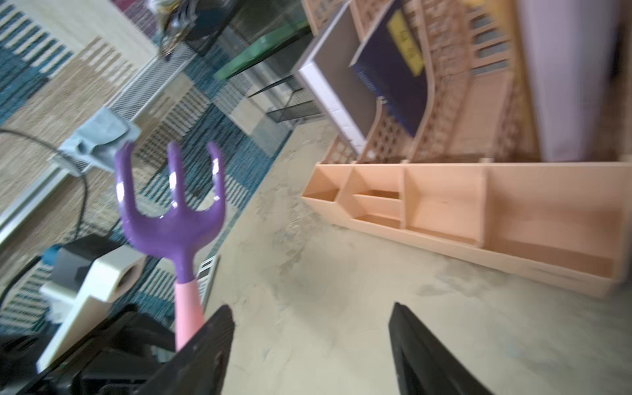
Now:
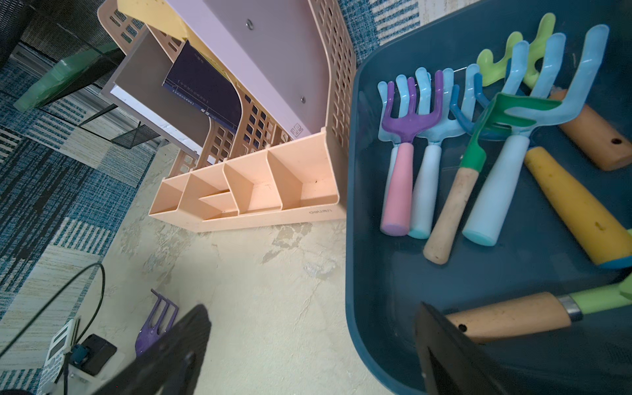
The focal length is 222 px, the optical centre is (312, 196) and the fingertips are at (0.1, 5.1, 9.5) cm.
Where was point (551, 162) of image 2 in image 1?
out of view
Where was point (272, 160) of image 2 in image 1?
[486, 179]
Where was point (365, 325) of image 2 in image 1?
out of view
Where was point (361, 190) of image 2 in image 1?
out of view
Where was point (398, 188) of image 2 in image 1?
out of view
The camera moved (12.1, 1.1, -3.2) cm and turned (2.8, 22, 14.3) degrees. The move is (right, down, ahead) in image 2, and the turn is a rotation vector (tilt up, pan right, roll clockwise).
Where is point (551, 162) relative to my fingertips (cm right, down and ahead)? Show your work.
Same point in image 1: out of view, so can't triangulate
Depth by eye ≈ 19.6 cm
Right of the camera ≈ 21.2 cm
Down from the camera ≈ -2.8 cm
Offset = (right, down, depth) − fingertips = (21.2, -2.8, 19.6) − (0.1, 5.1, 9.5) = (21.1, -7.9, 10.1) cm
Is that point where the fingertips would close? no
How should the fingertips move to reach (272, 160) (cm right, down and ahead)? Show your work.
Same point in image 1: (486, 179)
Lens distortion: small
Without the rotation = (486, 179) rotated by (-2.8, -22, -14.3) degrees = (370, 167)
Parallax in x = 370 − 272 = 98 px
Pixels from centre = 370 − 312 = 58 px
Depth = (focal length × move right − pixels from centre × move ahead) ÷ parallax = (222 × 12.1 − 58 × (-3.2)) ÷ 98 = (2686.2 − (-185.6)) ÷ 98 = 2871.8 ÷ 98 = 29.3 cm
Right of the camera ≈ -5.3 cm
Down from the camera ≈ -4.4 cm
Offset = (right, down, depth) − fingertips = (-5.3, -4.4, 29.3) − (0.1, 5.1, 9.5) = (-5.4, -9.5, 19.8) cm
Is that point where the fingertips would close? no
